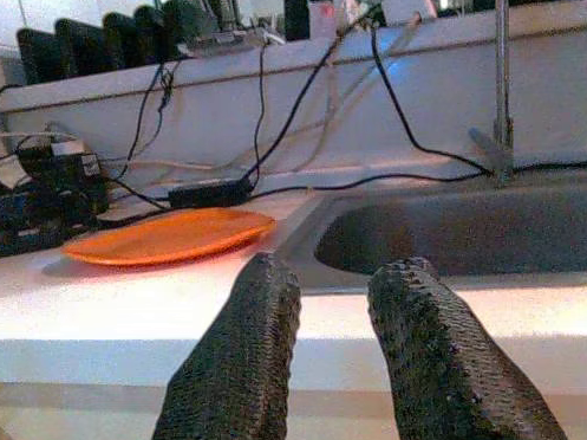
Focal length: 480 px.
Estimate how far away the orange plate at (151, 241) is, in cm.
52.1
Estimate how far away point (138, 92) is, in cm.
82.1
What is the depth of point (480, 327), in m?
0.075
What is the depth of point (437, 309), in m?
0.077
